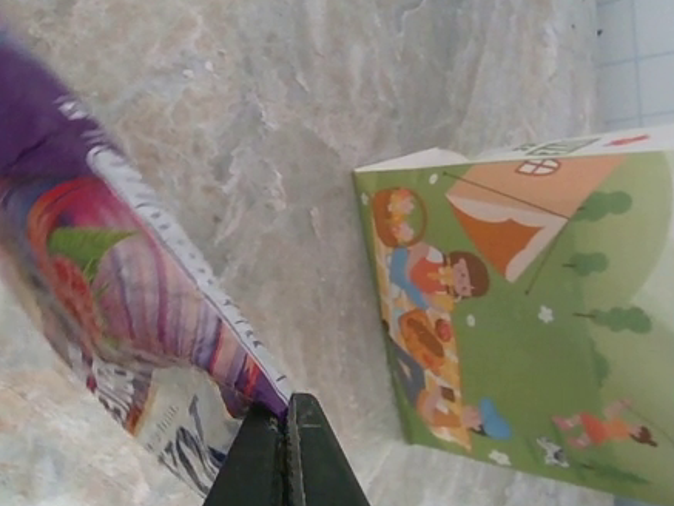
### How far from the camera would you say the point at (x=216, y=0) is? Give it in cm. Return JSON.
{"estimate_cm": 34.3}

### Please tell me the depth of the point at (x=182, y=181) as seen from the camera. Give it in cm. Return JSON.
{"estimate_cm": 32.6}

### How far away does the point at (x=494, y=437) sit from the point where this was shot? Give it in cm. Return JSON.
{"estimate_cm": 39.9}

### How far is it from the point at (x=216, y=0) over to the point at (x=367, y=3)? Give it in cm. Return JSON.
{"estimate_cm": 14.2}

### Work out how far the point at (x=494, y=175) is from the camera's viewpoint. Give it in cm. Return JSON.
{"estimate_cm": 35.4}

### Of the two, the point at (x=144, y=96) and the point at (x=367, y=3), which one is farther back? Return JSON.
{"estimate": "point at (x=367, y=3)"}

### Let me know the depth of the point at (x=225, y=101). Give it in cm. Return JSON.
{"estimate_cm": 34.8}

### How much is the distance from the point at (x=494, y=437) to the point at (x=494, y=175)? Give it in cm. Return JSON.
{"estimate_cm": 16.7}

